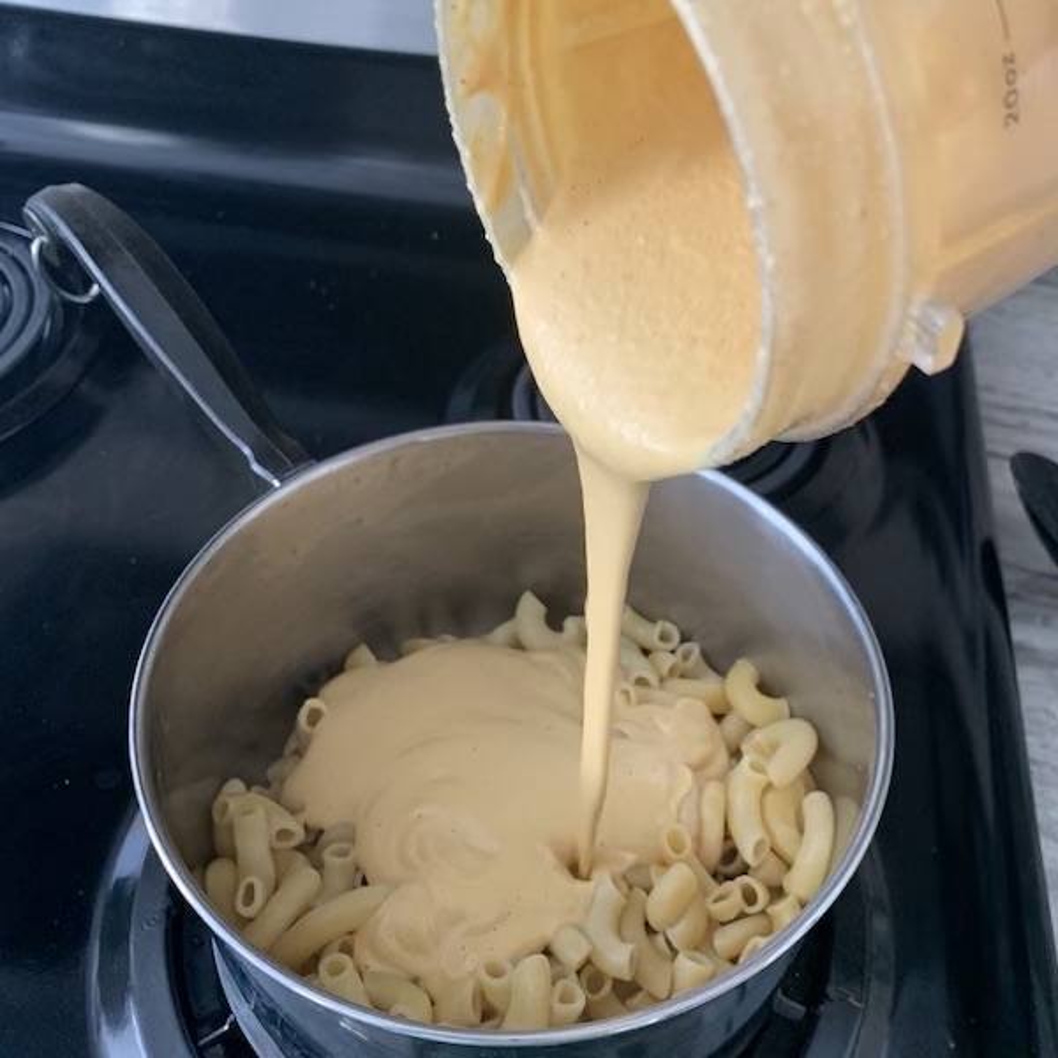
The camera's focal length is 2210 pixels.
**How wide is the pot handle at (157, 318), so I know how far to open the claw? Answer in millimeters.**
21

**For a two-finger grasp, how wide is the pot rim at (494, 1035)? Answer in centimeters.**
17.8

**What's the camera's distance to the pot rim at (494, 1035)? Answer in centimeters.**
48.1

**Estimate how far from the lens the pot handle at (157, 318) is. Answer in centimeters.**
63.5

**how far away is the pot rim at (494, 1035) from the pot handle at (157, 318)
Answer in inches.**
9.9

